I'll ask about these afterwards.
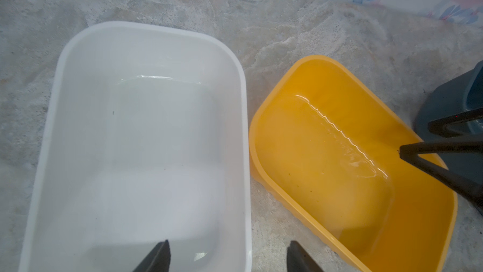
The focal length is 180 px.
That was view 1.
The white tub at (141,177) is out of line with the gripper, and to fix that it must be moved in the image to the right.
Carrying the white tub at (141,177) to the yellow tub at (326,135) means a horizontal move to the right in the frame.
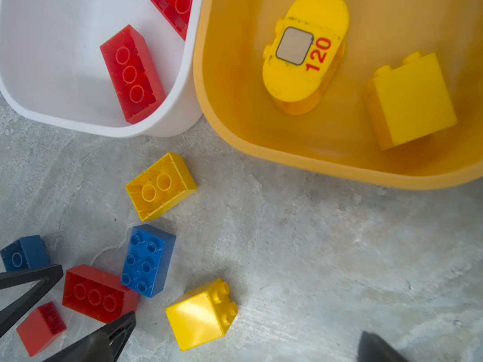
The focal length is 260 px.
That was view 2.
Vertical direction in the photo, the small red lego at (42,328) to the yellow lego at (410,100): up.
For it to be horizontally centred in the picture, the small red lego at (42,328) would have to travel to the right.
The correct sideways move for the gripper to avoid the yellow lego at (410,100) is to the left.
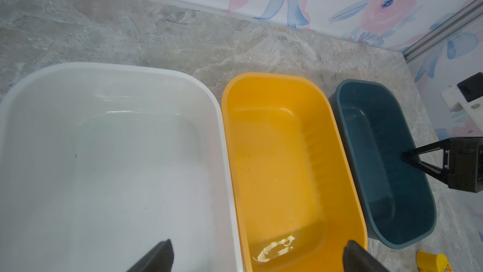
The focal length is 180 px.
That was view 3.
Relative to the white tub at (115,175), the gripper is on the right.
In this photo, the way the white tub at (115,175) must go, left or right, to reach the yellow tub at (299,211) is right.
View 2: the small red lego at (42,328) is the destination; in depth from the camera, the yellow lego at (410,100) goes farther
